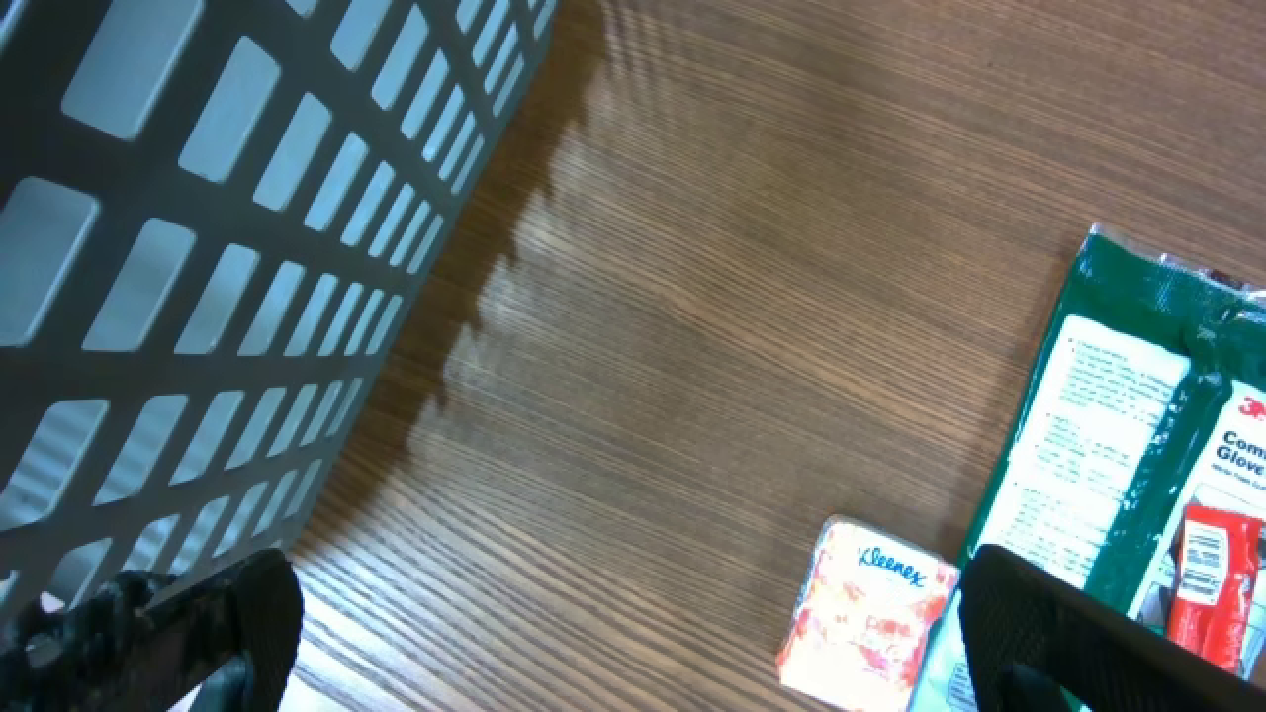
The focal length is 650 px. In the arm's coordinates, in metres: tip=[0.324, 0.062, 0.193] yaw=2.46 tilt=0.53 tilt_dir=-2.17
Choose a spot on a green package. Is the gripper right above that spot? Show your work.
Green package: at (1136, 442)
Where the gripper would land: (653, 464)
Gap right in the image ≈ 0.210 m
Gap up in the image ≈ 0.014 m
Image right, in the arm's axes = (cos(yaw), sin(yaw)) = (cos(2.46), sin(2.46)) = (-0.777, 0.630)
Image up, in the arm's axes = (-sin(yaw), cos(yaw)) = (-0.630, -0.777)
Move = gap right × image right + gap up × image up = 0.210 × (-0.777, 0.630) + 0.014 × (-0.630, -0.777) = (-0.172, 0.121) m
Target = tip + move = (0.324, 0.062) + (-0.172, 0.121) = (0.152, 0.183) m
Length of the move = √((-0.172)² + 0.121²) = 0.210 m
Lined up (within 0.02 m)? 0.210 ≥ 0.02, so no
